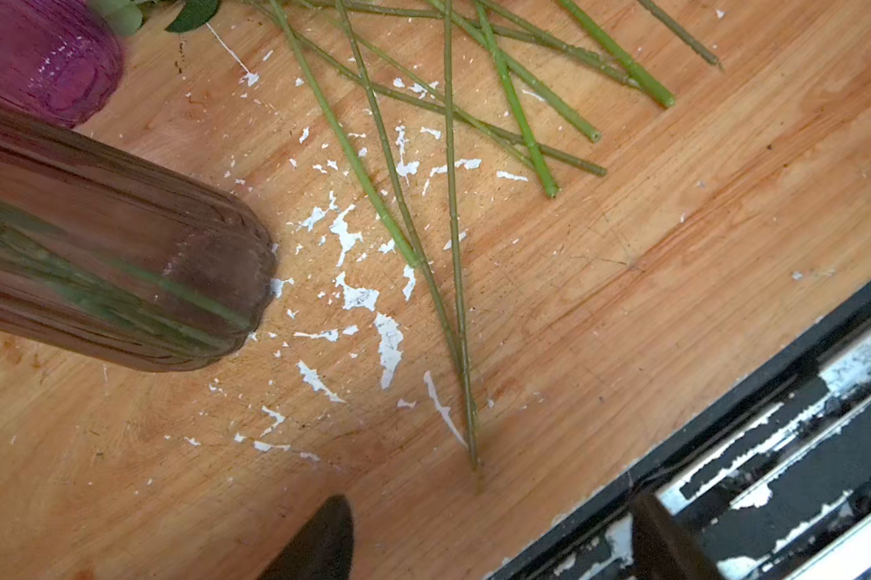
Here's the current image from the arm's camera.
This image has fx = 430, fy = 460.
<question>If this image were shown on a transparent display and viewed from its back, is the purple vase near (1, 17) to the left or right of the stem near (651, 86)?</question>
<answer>right</answer>
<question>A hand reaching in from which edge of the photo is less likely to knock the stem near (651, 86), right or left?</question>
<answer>left</answer>
